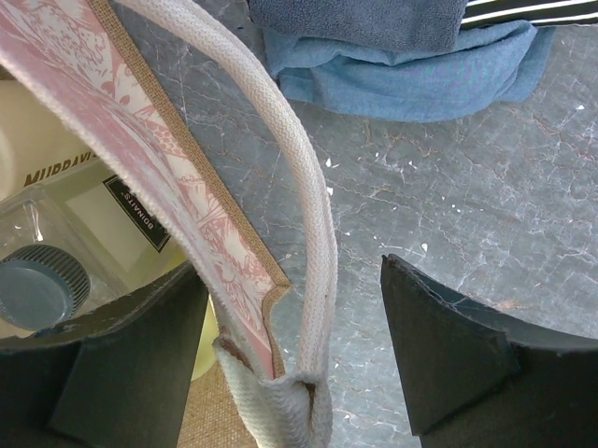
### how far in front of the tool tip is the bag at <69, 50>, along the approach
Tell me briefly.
16.4 centimetres.

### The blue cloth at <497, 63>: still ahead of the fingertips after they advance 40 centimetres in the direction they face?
Nope

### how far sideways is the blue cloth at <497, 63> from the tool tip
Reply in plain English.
13.9 centimetres to the right to line up with the blue cloth at <497, 63>.

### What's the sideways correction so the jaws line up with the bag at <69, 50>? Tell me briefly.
Approximately 15.2 centimetres to the left.

